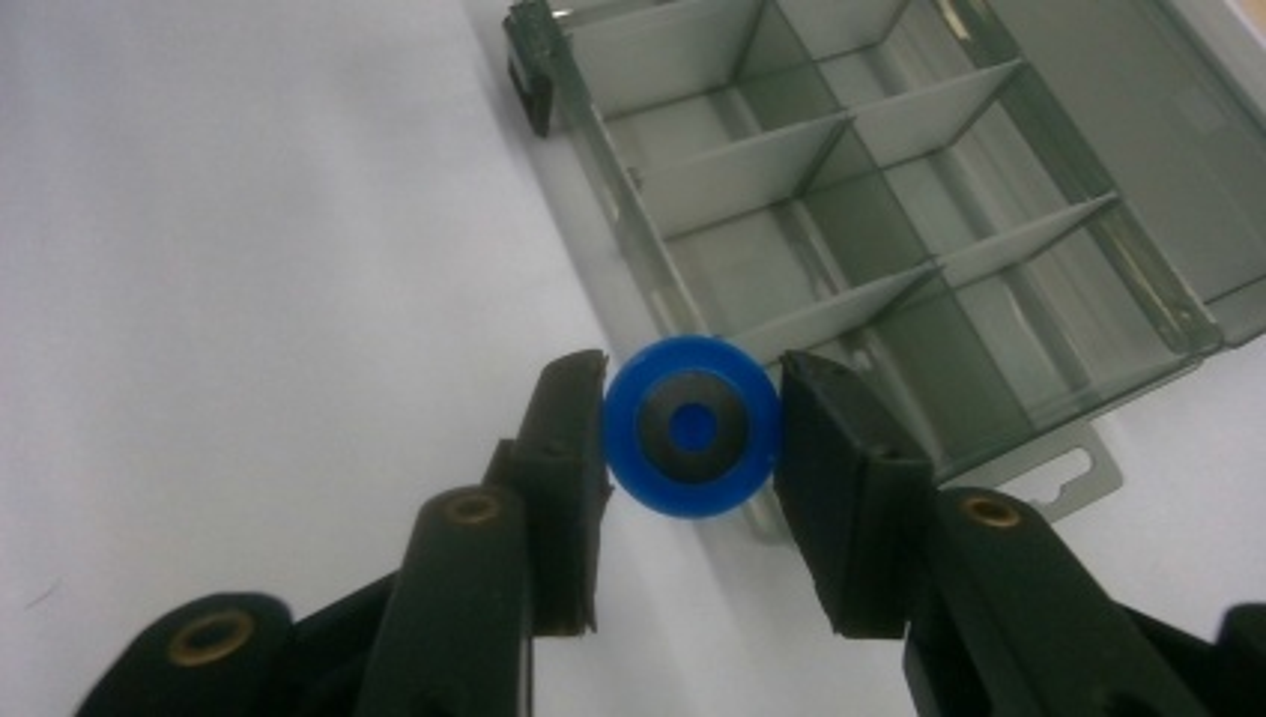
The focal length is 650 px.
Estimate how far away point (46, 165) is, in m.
0.187
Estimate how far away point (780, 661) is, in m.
0.168
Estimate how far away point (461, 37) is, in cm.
21.9
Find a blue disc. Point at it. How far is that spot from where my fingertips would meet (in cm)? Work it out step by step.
Where the fingertips would meet: at (682, 409), depth ~ 11.2 cm
Blue disc: at (691, 410), depth ~ 8.7 cm
Forward = object depth - fingertip depth = 8.7 - 11.2 = -2.5 cm
Right of the fingertips ~ -0.1 cm
Down from the fingertips ~ -0.2 cm
Distance = sqrt(forward**2 + right**2 + down**2) = sqrt((-2.5)**2 + (-0.1)**2 + (-0.2)**2) = 2.5 cm
